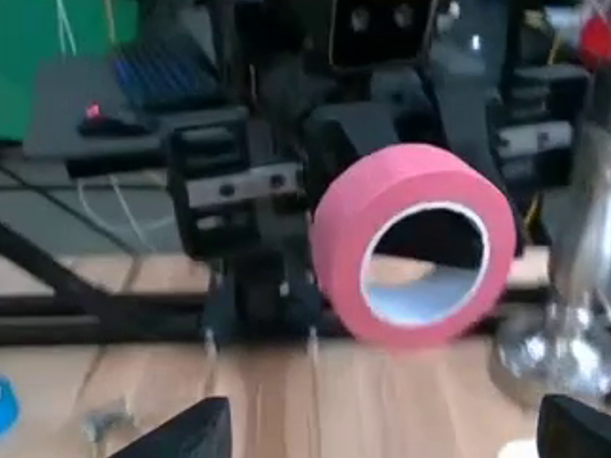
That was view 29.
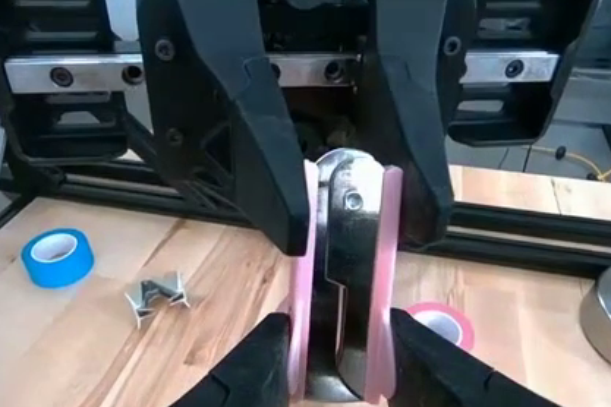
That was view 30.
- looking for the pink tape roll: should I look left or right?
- right
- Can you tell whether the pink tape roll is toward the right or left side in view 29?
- right
